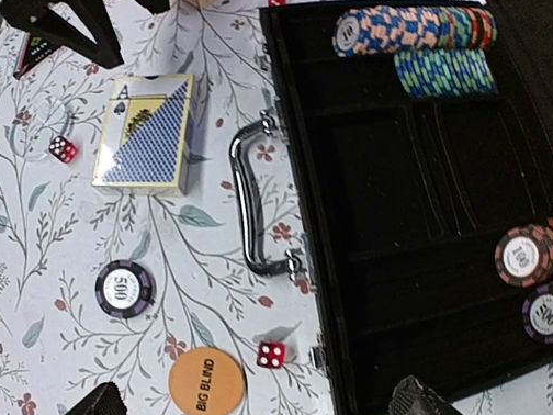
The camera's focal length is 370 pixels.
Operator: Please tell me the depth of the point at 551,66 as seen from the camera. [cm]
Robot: 23.1
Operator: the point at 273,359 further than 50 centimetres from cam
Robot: no
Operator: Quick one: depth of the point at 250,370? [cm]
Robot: 22.1
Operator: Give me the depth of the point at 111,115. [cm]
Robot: 25.1
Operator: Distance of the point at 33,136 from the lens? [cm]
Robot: 26.6
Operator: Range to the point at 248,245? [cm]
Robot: 23.4
